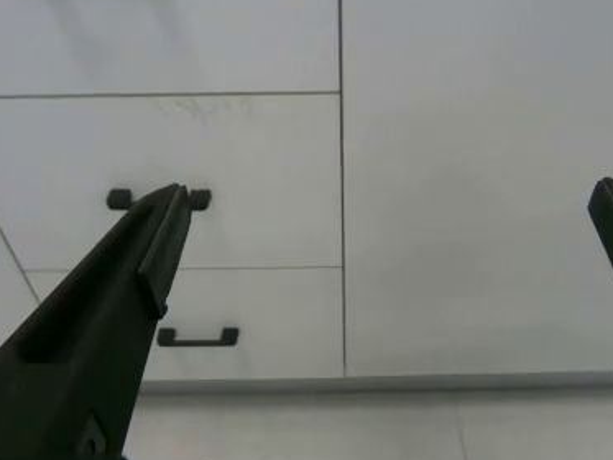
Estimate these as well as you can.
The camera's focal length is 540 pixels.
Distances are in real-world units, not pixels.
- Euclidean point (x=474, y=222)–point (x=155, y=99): 34.6 cm.
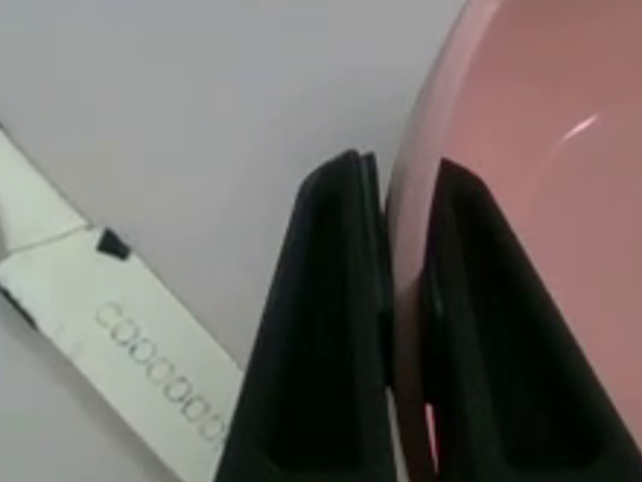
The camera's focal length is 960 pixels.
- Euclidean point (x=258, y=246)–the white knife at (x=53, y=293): 8.1 cm.
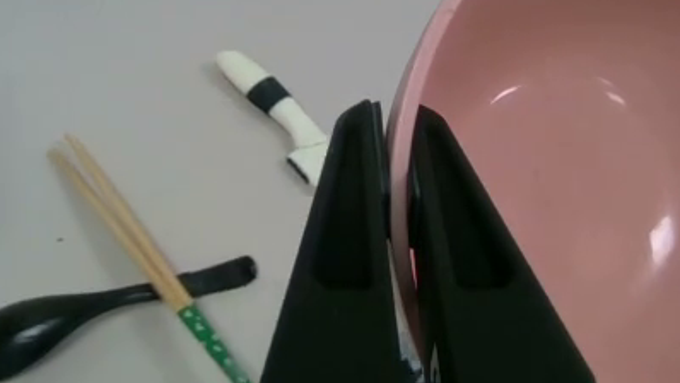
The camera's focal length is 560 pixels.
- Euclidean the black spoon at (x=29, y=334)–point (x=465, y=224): 29.6 cm.
